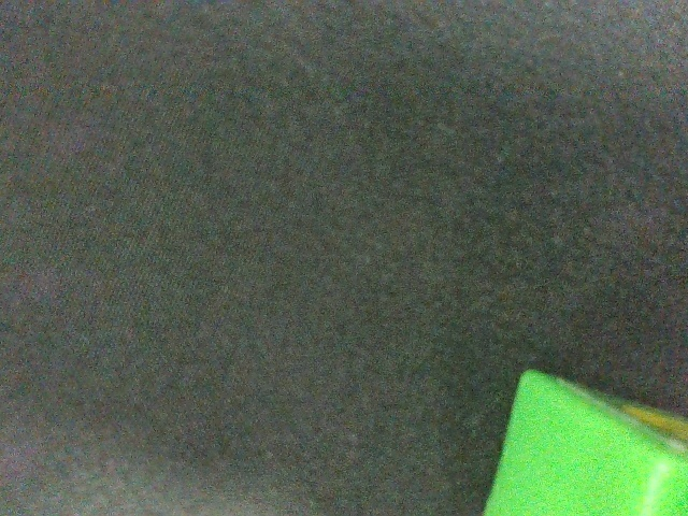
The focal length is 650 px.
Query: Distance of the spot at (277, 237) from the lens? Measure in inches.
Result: about 3.4in
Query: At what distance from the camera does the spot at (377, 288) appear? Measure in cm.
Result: about 8.6cm
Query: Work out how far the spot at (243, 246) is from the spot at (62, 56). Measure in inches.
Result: about 1.4in
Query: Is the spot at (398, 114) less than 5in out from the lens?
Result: yes
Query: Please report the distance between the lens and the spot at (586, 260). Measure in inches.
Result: about 3.4in
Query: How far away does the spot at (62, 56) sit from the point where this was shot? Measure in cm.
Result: about 8.8cm
